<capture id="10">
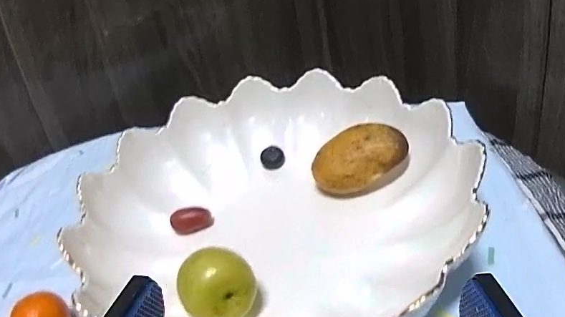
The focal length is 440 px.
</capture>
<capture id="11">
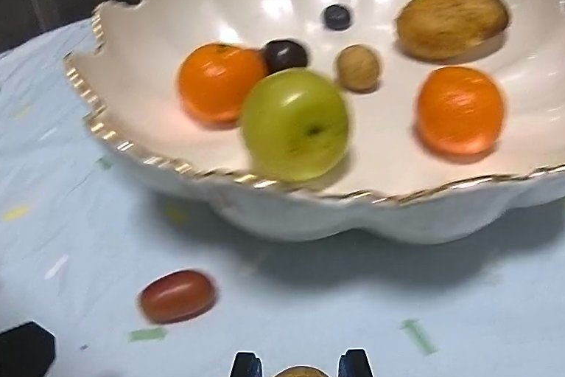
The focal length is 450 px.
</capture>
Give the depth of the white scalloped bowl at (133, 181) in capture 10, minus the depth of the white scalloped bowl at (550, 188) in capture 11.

7.9 inches.

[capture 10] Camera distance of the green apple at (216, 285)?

~9.4 inches.

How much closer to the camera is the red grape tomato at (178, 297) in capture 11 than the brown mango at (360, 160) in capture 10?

6.4 inches.

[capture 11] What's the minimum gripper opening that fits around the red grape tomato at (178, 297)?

~0.7 inches.

